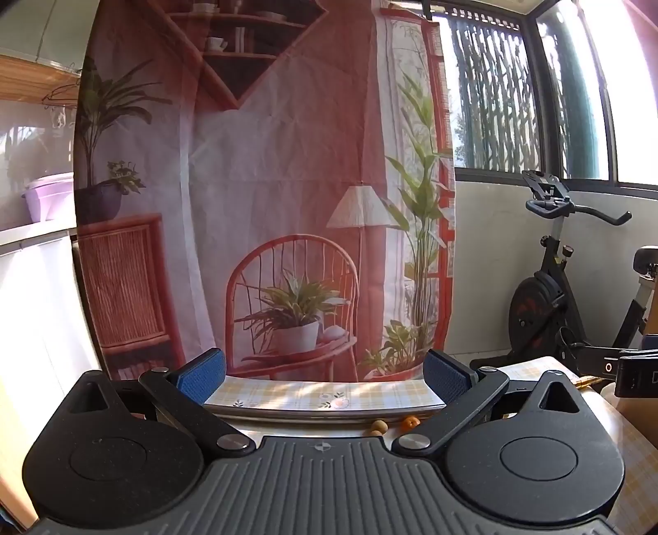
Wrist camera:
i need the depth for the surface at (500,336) approx. 155.6 centimeters
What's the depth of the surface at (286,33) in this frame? approx. 62.9 centimeters
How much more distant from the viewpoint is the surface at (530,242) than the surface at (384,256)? approx. 46.6 centimeters
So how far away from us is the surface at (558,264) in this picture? approx. 104.0 centimeters
